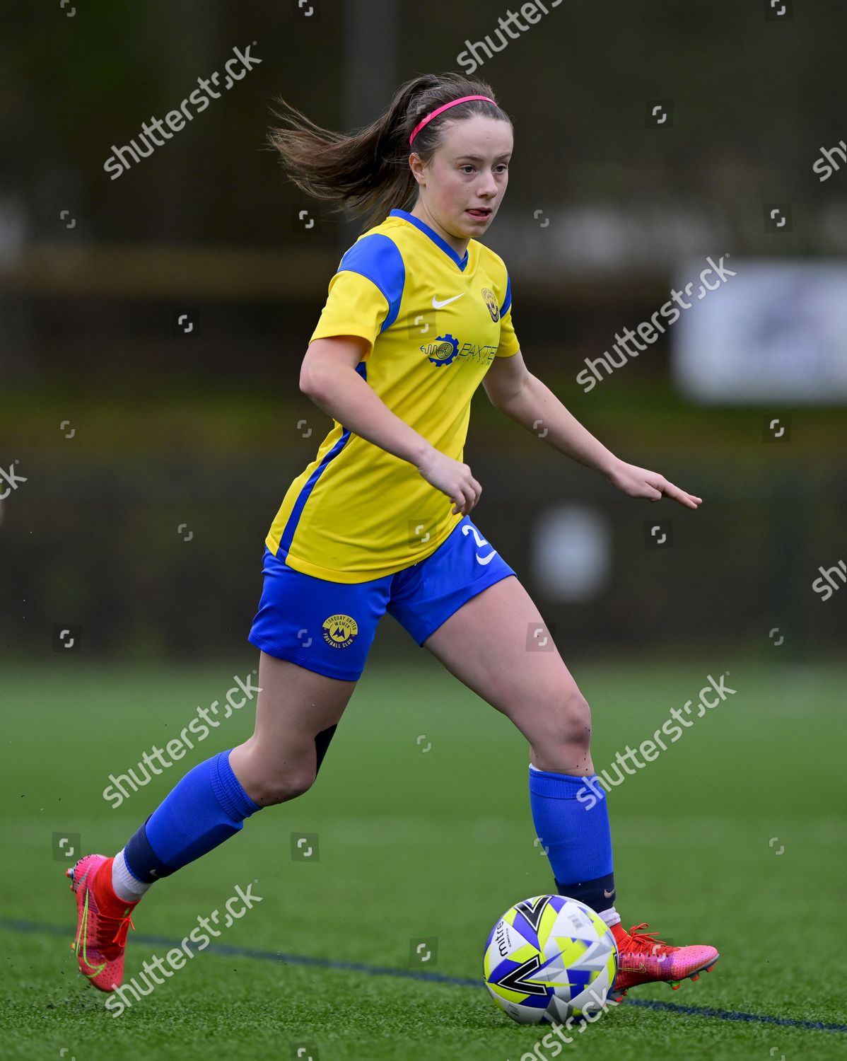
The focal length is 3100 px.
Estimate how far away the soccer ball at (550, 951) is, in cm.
704.7
